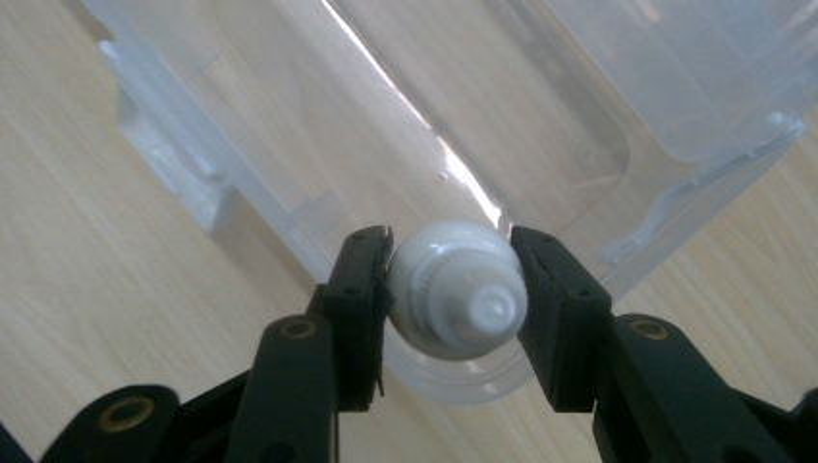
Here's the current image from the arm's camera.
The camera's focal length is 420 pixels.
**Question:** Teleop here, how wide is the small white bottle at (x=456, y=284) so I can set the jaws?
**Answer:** 2.8 cm.

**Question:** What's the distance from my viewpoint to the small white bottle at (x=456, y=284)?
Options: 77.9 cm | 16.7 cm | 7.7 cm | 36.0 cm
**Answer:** 7.7 cm

